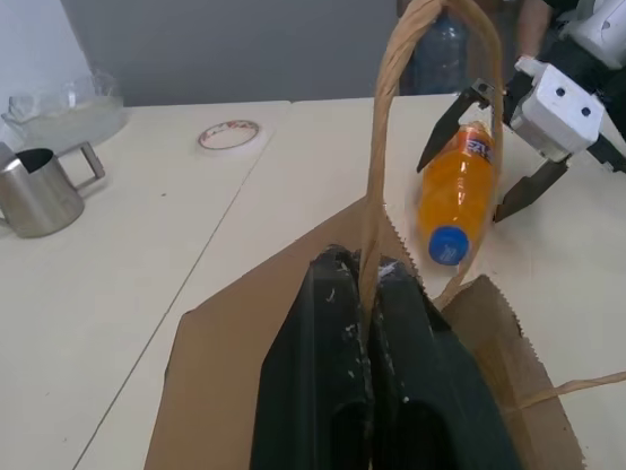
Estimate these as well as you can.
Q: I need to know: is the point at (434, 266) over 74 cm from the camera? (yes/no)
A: no
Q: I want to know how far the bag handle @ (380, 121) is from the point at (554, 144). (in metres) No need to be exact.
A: 0.24 m
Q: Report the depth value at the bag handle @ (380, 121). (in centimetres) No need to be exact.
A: 8 cm
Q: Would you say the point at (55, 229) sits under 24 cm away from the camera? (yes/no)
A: no
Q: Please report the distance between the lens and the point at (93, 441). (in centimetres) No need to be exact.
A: 29 cm
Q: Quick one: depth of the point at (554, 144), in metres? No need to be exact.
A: 0.27 m
